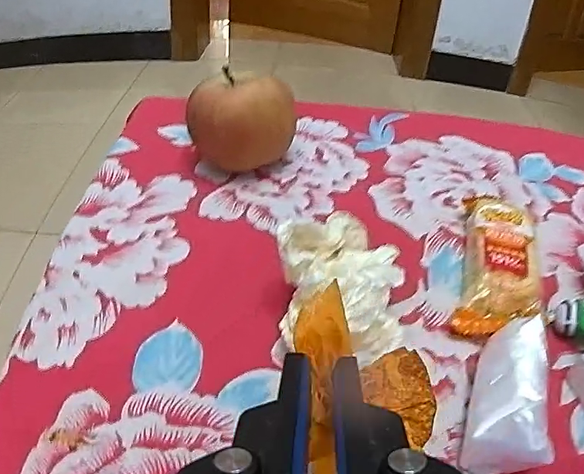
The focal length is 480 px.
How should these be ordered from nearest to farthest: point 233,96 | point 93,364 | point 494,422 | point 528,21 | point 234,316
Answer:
point 494,422, point 93,364, point 234,316, point 233,96, point 528,21

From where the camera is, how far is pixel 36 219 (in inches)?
42.95

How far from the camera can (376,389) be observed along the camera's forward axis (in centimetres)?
14.1

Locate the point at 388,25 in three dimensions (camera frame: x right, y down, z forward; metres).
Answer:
(0.386, -0.875, 1.789)

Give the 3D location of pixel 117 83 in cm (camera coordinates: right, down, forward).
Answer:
(-64.8, -56.0, 160.0)

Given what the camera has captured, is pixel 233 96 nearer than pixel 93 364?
No

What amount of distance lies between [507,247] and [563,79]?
7.329ft

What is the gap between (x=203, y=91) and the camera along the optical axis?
0.276 meters

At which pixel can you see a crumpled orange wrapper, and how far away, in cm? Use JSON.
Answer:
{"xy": [327, 318], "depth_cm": 13.0}

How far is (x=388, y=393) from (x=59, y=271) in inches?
7.37

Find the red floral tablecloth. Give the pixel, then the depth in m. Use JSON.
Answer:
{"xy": [146, 323], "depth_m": 0.218}

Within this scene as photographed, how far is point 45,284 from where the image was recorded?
23.0 centimetres

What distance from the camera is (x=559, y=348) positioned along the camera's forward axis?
0.702ft

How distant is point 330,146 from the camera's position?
33.8cm

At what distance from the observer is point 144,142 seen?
334 millimetres

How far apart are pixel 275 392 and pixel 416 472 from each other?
0.132 metres

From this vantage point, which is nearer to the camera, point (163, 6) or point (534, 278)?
point (534, 278)

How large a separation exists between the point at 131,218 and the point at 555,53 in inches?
91.68

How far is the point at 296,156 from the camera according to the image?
32.6cm
